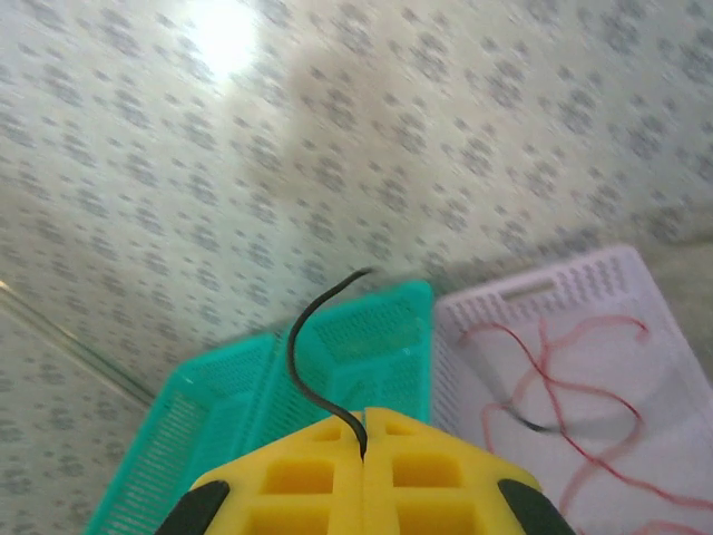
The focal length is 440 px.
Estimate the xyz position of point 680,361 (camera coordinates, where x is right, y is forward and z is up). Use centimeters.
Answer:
(29.3, 39.2, -8.5)

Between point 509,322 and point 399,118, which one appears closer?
point 399,118

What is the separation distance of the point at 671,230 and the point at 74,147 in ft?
2.62

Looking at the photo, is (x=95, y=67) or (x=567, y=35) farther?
(x=95, y=67)

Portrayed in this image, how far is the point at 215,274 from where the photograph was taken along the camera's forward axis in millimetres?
710

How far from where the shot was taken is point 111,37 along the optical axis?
0.49 metres

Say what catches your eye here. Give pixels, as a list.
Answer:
- thin black cable (293, 354)

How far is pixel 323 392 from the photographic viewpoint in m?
0.70

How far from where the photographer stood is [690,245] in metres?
0.55

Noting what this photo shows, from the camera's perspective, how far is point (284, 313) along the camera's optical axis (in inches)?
29.46

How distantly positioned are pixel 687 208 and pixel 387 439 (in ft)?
2.02

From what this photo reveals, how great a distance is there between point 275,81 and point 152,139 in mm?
193

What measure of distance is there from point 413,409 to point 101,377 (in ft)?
2.24

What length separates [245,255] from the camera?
675mm

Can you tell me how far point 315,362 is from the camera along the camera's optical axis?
70.9 centimetres

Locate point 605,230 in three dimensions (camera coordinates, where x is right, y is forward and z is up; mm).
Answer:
(324, 565, 50)

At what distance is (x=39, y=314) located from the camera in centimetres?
82.5

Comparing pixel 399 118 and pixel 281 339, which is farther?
pixel 281 339
